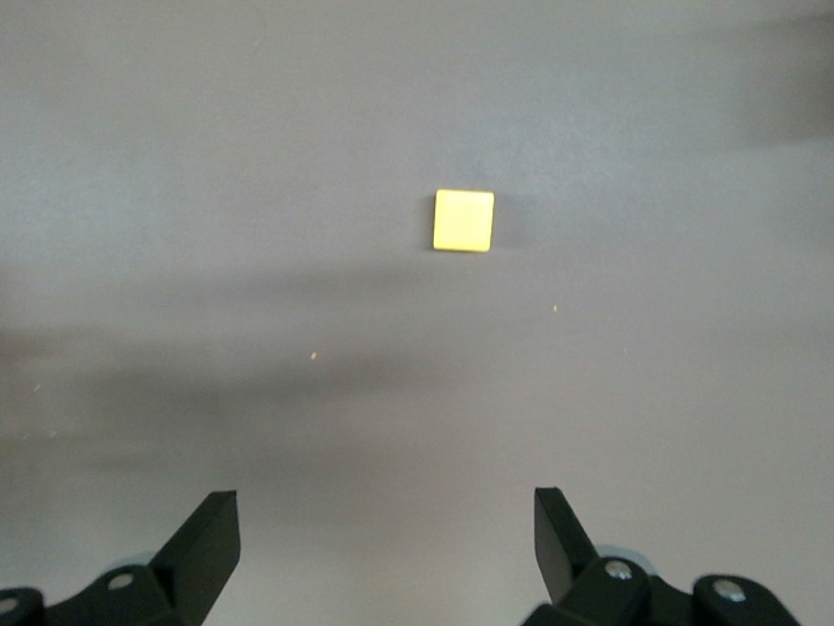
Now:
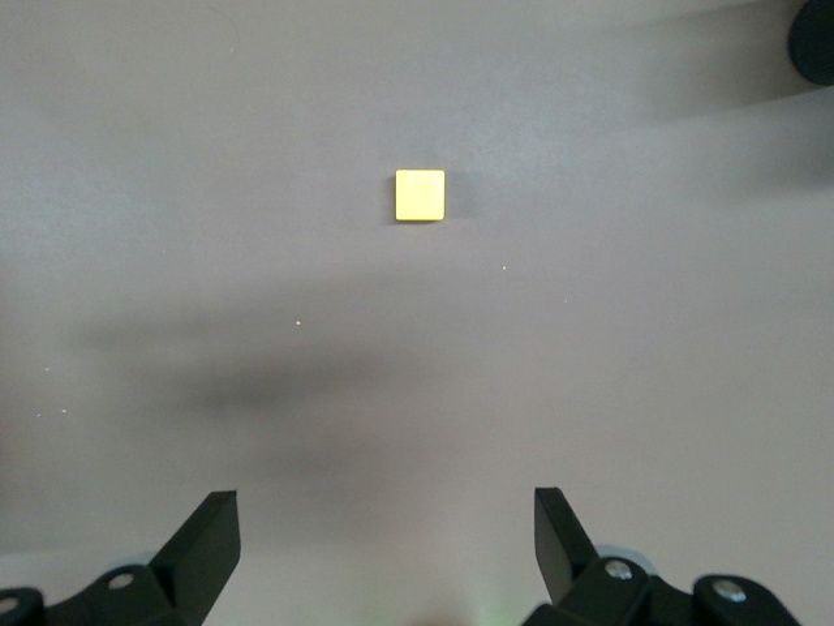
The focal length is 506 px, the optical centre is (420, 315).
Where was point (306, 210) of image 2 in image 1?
[331, 229]
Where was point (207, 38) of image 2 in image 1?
[230, 28]
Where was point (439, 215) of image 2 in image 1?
[484, 246]
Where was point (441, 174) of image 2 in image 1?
[489, 197]
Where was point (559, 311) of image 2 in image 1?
[616, 361]
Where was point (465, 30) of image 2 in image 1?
[528, 29]
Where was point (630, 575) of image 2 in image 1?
on the gripper
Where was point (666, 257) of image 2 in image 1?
[749, 307]
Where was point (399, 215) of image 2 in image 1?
[437, 243]
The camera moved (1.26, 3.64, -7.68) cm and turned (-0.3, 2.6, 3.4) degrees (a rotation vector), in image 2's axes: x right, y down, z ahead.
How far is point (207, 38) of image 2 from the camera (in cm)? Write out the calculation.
In image 1: (230, 28)
Lens distortion: small
With the camera's turn undone = (230, 28) rotated by (0.3, -2.6, -3.4) degrees = (185, 32)
Disparity in x = 185 - 207 = -22 px
Pixels from centre = 185 - 420 = -235 px
Depth = (focal length * move right - pixels from centre * move ahead) / disparity = (506 * 1.26 - (-235) * (-7.68)) / (-22) = (637.56 - 1804.8) / (-22) = -1167.24 / (-22) = 53.1 cm
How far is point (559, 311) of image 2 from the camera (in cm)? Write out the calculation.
In image 1: (616, 361)
Lens distortion: small
With the camera's turn undone = (616, 361) rotated by (0.3, -2.6, -3.4) degrees = (592, 347)
Disparity in y = 347 - 311 = 36 px
Pixels from centre = 347 - 315 = 32 px
Depth = (focal length * move down - pixels from centre * move ahead) / disparity = (506 * 3.64 - 32 * (-7.68)) / 36 = (1841.84 - (-245.76)) / 36 = 2087.6 / 36 = 58.0 cm
